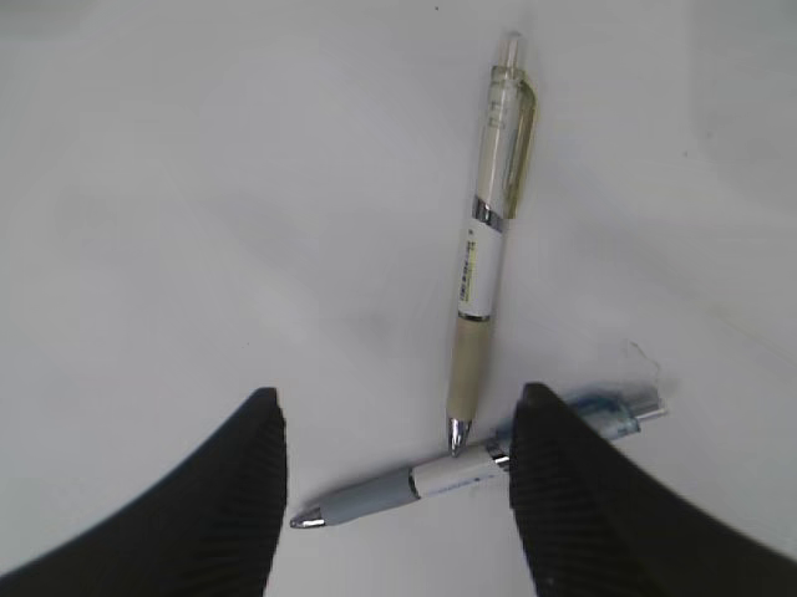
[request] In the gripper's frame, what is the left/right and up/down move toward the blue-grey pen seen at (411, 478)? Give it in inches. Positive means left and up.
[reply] [-0.3, -3.8]
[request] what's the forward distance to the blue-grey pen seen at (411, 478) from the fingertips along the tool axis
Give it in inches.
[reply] 3.3
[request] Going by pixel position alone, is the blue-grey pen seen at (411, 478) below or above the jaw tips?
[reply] below
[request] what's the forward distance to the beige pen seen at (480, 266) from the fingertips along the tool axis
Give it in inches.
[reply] 3.7
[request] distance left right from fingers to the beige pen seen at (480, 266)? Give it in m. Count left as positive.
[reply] -0.031
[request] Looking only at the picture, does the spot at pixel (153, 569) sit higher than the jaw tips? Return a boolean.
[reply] false
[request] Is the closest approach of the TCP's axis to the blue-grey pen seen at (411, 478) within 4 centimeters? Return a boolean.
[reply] false
